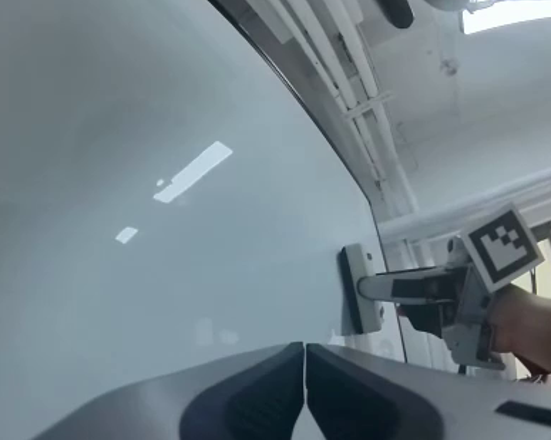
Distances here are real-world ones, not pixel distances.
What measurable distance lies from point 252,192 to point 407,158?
2.70m

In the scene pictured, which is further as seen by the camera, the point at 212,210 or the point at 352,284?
the point at 352,284

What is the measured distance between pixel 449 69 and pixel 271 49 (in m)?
1.48

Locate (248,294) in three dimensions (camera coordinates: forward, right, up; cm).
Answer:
(13.7, -1.8, -4.8)

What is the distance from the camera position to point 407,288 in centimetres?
18.8

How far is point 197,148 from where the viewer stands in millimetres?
142

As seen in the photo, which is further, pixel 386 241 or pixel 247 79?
pixel 386 241

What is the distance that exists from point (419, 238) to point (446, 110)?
5.589 feet

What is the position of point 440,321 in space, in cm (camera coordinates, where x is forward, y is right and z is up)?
(18.7, 18.7, -11.5)

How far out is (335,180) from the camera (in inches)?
15.75

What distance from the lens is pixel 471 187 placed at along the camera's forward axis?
5.570 feet

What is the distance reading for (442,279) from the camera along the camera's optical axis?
0.17m

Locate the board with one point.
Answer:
(106, 187)

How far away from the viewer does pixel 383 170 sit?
2128 mm

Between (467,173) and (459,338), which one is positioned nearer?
(459,338)

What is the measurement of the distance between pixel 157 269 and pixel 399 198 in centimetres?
236.2

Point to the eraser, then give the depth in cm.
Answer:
(352, 294), 25.0 cm

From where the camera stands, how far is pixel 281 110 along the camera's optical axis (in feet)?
0.94

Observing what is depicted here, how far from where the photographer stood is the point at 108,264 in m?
0.08
